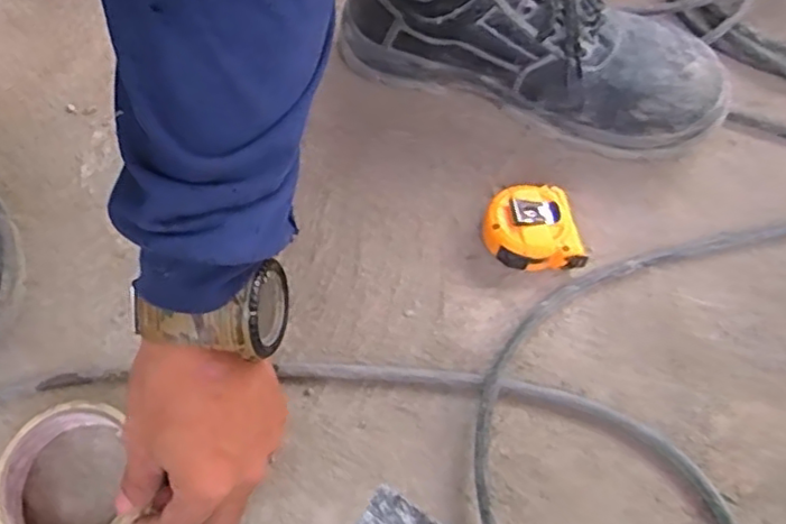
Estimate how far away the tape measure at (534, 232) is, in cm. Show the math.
Edge pixels: (481, 236), (581, 236)
Actual span ~ 6.8 cm
Span in the image = 581 - 481 = 100 px
Focal length ~ 690 px
Distance = focal length * actual span / span in the image = 690 * 6.8 / 100 = 46.9 cm
